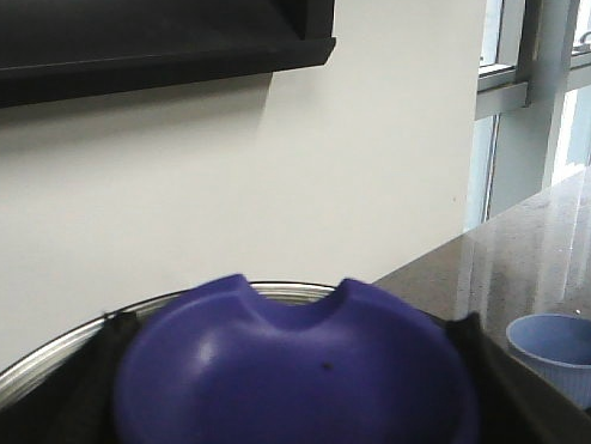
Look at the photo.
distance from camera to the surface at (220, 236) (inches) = 22
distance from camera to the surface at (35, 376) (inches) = 7
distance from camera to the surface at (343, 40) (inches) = 23
